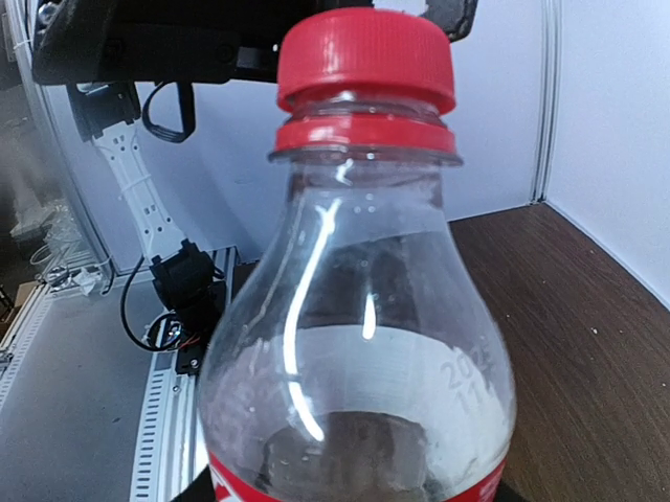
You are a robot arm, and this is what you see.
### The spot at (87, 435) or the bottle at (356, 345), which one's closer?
the bottle at (356, 345)

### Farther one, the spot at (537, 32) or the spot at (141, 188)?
the spot at (537, 32)

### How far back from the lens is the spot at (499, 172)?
0.734 meters

